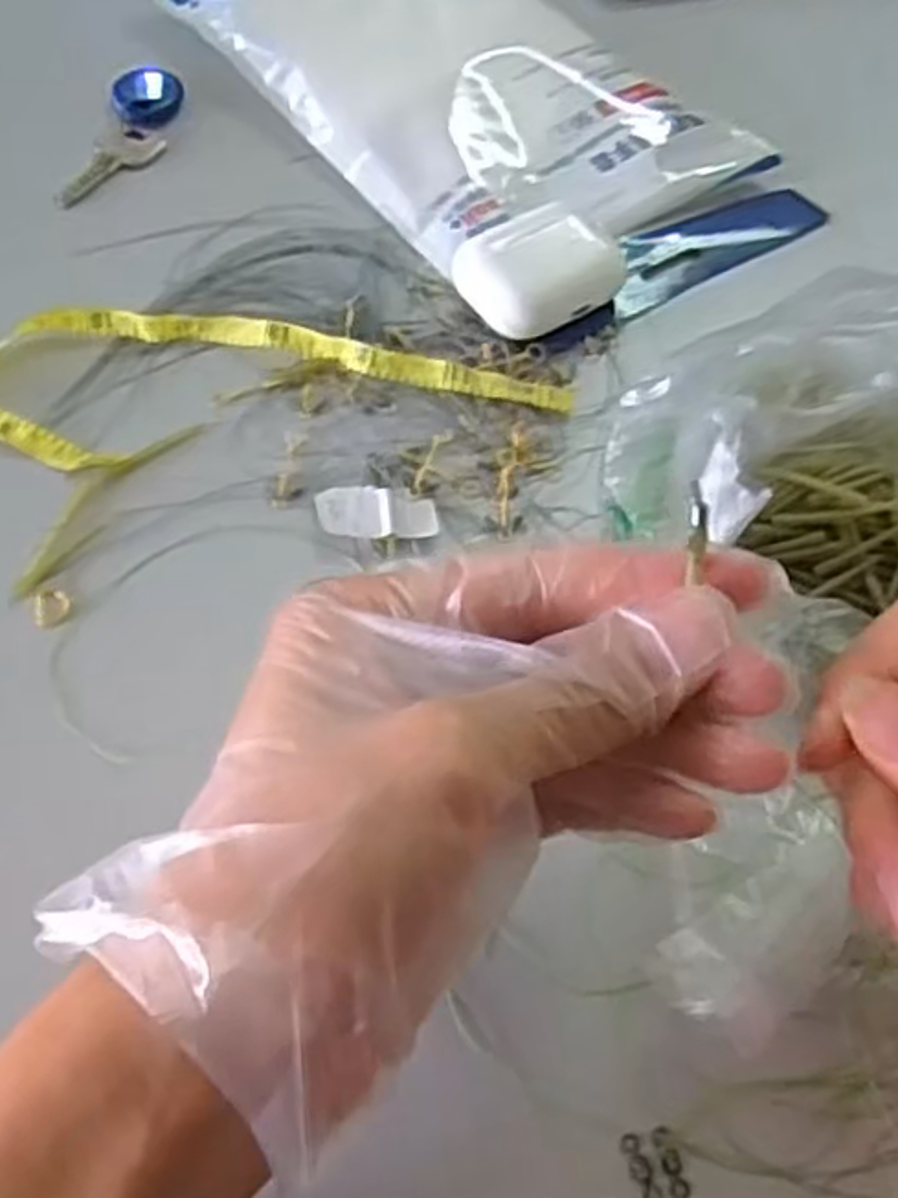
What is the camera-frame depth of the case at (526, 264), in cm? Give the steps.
Opposite edges: (469, 306), (610, 238)
Actual size across the line of sight ≈ 5.6 cm
Size in pixels = √((610 - 469)² + (306 - 238)²) = 157 px
Focal length ≈ 1150 px
Distance = focal length × actual size / size in pixels = 1150 × 5.6 / 157 = 41.0 cm
